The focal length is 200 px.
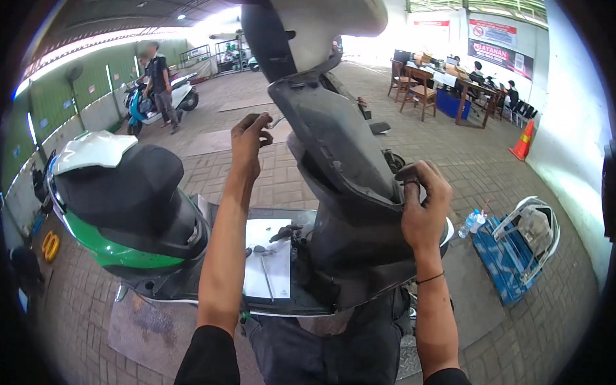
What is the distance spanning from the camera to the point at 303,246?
2.148 ft

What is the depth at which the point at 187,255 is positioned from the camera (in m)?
0.530

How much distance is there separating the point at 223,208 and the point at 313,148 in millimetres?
204

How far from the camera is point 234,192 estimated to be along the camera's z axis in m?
0.331

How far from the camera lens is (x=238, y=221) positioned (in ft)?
1.079

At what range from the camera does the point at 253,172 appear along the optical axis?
1.175 feet

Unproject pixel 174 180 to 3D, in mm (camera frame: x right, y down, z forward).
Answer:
(-395, -35, 502)

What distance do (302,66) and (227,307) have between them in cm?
38.5

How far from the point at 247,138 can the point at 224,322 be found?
321mm

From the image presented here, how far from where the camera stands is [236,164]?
1.091ft

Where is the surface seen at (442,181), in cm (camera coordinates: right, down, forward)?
(17.3, -1.4, 21.8)

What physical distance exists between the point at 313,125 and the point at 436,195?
173 millimetres

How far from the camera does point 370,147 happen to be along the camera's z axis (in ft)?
0.832

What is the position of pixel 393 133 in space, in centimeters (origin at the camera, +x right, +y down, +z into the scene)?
(99.1, -68.2, 211.0)

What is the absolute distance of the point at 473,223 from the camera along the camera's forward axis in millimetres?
953

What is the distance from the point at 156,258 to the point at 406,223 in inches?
25.34

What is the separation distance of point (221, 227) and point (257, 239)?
0.341 metres

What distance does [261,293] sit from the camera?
1.641 feet
